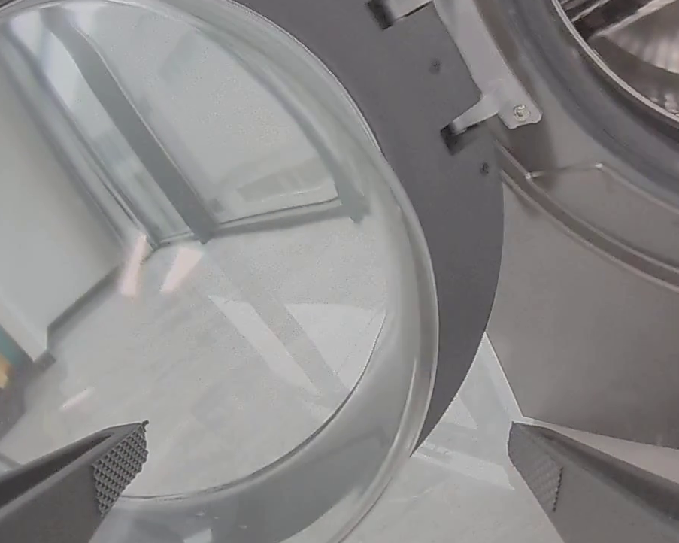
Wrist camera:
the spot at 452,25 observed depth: 8 in
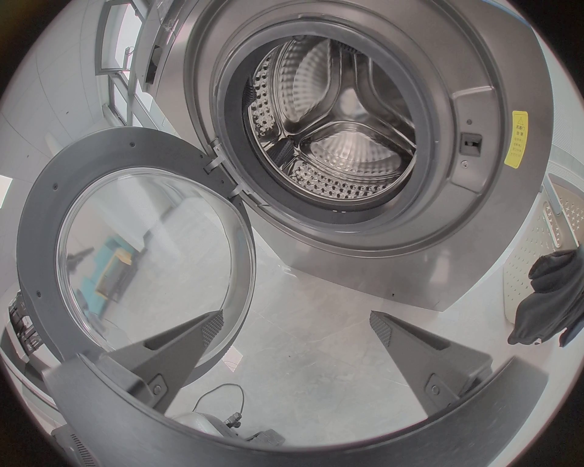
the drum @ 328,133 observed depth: 17 in
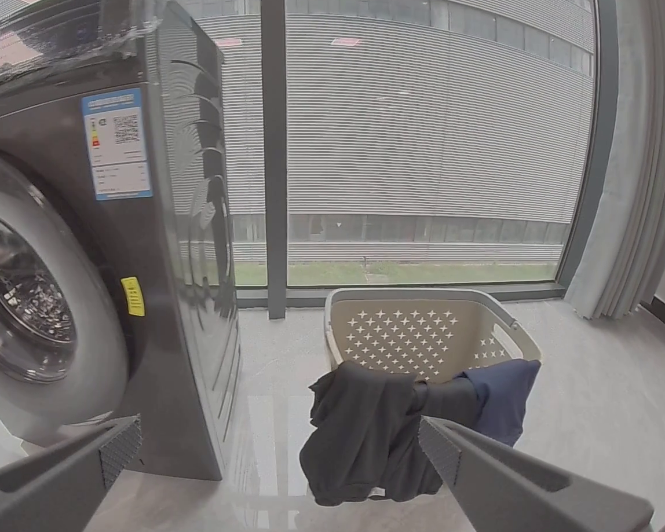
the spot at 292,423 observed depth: 28 in
